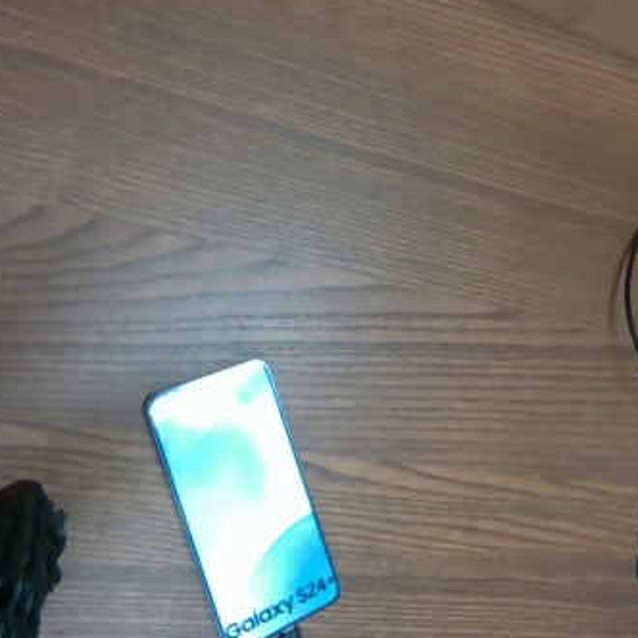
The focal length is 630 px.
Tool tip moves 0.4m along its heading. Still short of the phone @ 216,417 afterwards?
no
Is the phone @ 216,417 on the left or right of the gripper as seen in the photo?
left
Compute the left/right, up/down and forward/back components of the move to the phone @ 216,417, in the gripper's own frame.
0.083m to the left, 0.157m down and 0.229m forward
